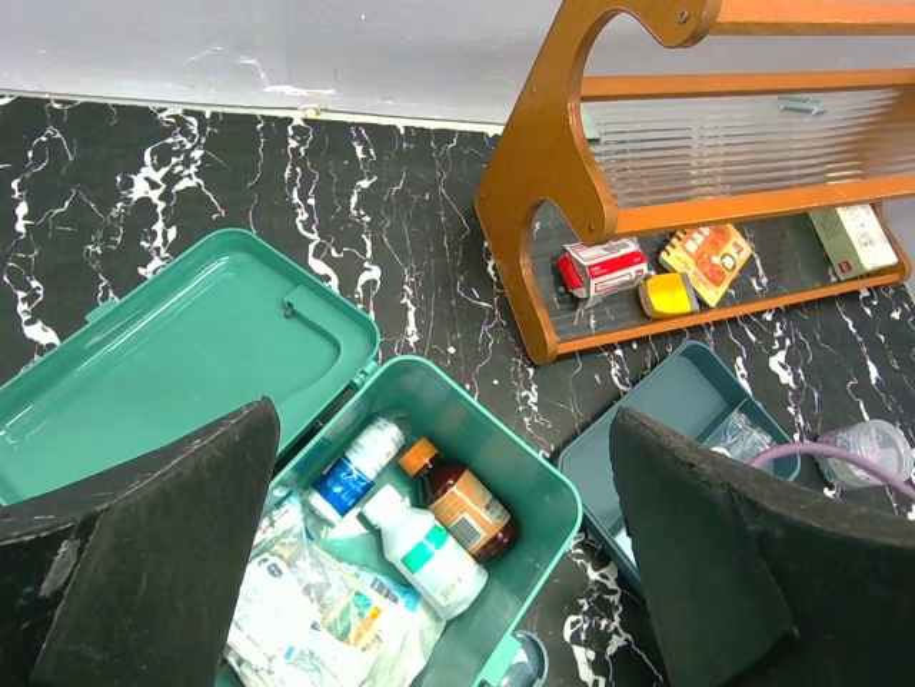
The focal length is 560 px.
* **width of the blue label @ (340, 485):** 0.03 m
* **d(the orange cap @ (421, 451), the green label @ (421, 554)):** 0.07 m
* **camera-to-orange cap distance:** 0.42 m
